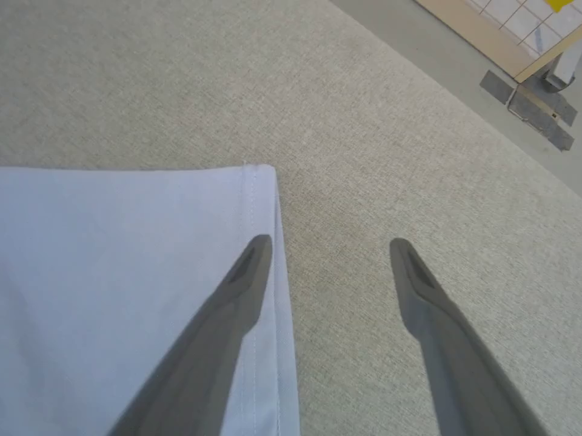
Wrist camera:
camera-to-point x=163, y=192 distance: 171 millimetres
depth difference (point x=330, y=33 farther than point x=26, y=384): 48 millimetres
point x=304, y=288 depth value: 168 millimetres
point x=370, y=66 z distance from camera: 202 millimetres
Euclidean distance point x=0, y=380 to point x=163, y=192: 123 millimetres
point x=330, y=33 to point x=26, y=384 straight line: 270 millimetres
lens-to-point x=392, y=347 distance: 167 millimetres
